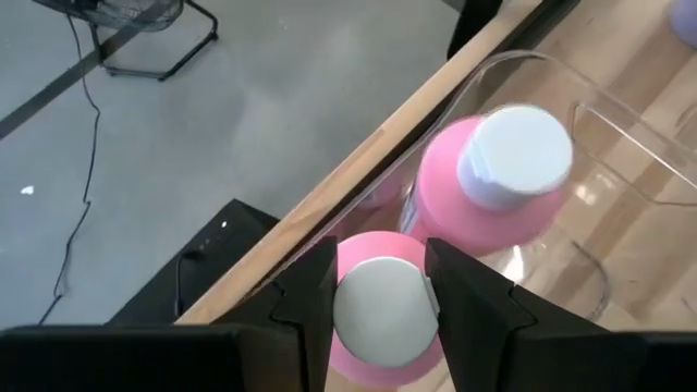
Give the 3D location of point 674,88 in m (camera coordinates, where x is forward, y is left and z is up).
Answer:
(0.276, -0.256, 0.087)

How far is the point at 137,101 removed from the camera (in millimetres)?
1262

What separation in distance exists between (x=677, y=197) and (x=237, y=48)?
4.465ft

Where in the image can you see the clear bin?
(610, 142)

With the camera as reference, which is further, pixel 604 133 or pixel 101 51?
pixel 101 51

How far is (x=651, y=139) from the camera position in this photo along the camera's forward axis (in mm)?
266

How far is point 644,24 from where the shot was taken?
0.957 ft

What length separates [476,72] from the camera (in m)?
0.277

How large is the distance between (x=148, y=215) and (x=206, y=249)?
0.664 m

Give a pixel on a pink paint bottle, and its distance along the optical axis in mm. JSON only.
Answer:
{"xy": [375, 326], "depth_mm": 88}

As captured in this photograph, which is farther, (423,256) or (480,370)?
(423,256)

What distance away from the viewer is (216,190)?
3.791ft

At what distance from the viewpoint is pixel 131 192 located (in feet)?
3.830

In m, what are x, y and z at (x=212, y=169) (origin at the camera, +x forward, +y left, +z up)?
(1.176, 0.461, 0.099)

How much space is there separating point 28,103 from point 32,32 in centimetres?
32.6

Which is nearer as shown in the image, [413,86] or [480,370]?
[480,370]

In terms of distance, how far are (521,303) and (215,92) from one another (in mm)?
1360

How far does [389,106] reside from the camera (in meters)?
1.205

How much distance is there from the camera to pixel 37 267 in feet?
3.656
